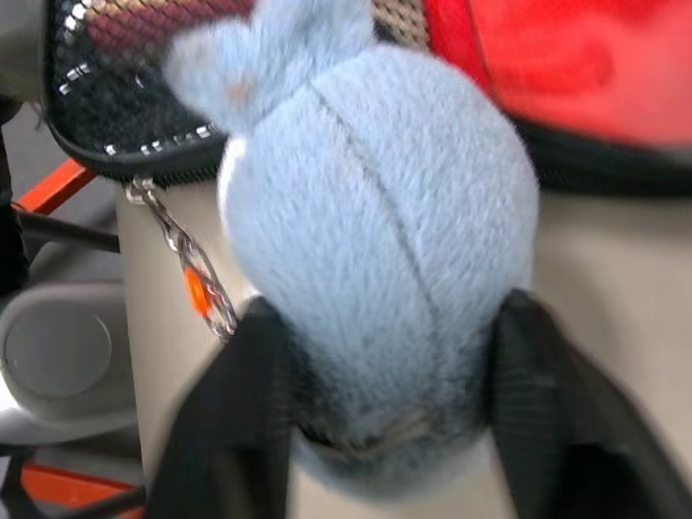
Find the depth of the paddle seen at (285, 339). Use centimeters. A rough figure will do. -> not visible
Quick sanity check: point (59, 38) more than 30 cm out from the camera? Answer yes or no. -> no
Camera-to-soft gray-blue fluffy toy seen at (364, 239) range? Use centimeters. A rough figure will do. -> 7
